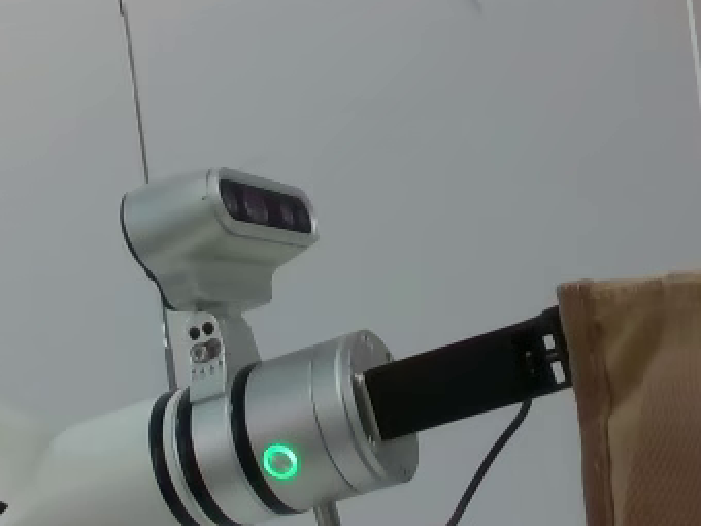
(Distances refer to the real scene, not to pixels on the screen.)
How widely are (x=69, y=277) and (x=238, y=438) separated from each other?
33.5 centimetres

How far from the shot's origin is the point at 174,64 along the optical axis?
2.581 ft

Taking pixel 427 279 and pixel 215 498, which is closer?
pixel 215 498

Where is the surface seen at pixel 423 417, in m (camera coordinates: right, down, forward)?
(0.027, 0.056, 0.453)

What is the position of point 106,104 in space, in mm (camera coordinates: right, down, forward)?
(-152, -99, 775)

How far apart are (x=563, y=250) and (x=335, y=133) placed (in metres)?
0.17

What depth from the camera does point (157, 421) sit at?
479 mm

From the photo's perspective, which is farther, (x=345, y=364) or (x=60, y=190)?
(x=60, y=190)

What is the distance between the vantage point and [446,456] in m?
0.81

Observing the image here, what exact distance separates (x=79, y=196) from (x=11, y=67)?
0.291 ft

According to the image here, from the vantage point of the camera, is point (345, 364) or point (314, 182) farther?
point (314, 182)

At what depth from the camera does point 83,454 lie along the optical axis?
488 millimetres

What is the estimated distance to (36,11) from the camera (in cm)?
76.9

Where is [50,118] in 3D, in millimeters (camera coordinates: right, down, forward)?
(-184, -89, 767)

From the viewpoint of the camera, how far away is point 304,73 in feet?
2.64

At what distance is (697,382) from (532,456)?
55.4 centimetres

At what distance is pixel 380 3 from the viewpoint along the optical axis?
0.82 meters

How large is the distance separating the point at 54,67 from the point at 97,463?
1.176ft

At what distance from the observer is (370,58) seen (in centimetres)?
81.6

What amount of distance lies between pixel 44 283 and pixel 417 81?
0.896 ft

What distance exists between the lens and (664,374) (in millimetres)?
286
